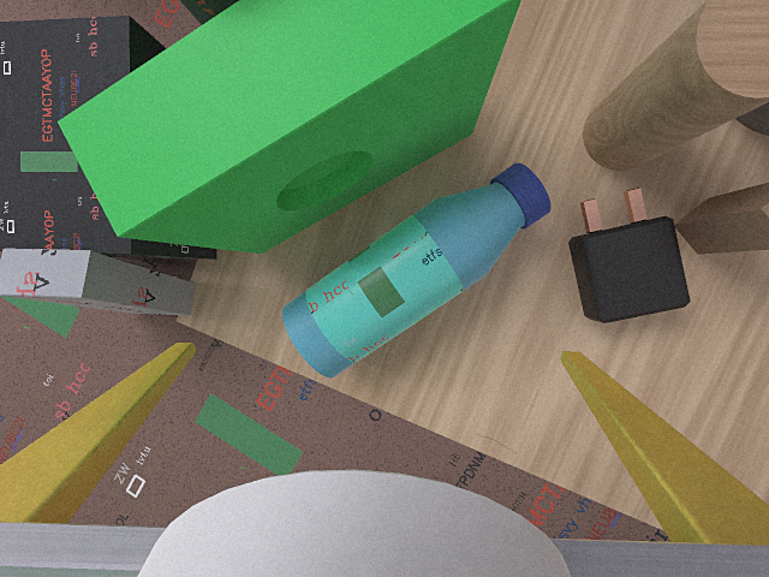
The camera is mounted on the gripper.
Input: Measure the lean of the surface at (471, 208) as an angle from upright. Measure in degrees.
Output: 59
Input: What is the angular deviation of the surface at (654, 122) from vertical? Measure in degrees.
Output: 0
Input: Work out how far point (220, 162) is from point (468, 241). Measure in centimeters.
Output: 10.2
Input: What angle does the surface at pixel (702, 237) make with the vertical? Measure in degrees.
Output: 0
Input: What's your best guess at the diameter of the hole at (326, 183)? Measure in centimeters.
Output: 4.8
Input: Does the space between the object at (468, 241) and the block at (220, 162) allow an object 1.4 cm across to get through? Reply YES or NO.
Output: YES
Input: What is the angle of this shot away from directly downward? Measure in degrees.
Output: 6
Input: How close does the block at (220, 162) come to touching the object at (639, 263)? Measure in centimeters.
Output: 6.9
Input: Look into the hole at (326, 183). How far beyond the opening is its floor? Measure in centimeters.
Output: 1.2
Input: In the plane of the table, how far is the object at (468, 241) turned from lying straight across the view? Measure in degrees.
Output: 35
